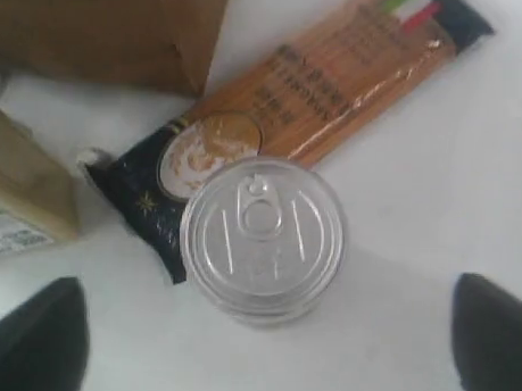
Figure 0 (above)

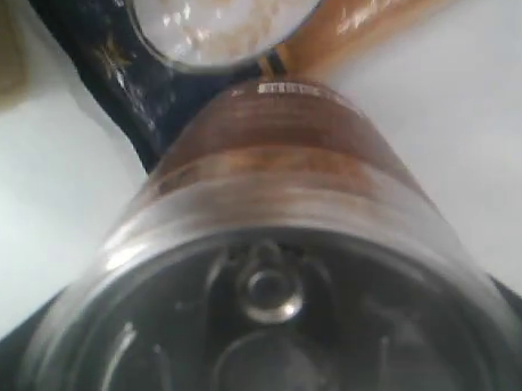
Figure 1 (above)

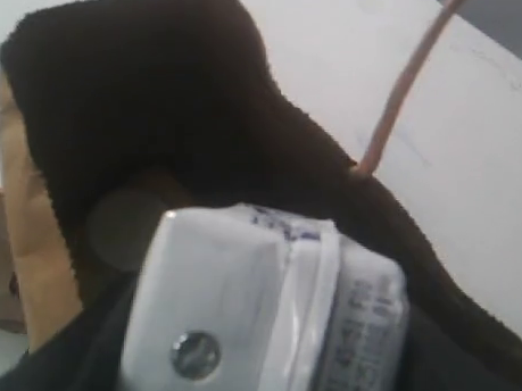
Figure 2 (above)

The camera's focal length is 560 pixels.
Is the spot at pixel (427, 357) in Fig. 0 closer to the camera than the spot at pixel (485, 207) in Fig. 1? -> Nope
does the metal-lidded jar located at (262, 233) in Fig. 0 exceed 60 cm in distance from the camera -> Nope
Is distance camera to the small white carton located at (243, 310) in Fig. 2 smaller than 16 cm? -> Yep
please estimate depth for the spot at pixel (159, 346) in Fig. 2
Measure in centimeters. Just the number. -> 9
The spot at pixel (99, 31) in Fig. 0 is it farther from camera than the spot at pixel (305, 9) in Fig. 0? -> Nope
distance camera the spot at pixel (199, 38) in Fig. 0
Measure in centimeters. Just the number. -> 38
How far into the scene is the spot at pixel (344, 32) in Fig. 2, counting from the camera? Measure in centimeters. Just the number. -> 53
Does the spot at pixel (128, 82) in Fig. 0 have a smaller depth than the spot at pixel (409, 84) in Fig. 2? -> Yep
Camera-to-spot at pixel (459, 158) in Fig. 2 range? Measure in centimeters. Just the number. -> 50
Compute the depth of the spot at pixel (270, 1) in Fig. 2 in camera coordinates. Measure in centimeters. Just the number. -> 53
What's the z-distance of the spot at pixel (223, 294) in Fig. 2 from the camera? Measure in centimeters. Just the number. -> 9
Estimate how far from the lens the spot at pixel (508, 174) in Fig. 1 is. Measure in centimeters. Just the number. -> 23
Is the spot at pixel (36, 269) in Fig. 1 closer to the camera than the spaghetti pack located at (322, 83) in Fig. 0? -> Yep
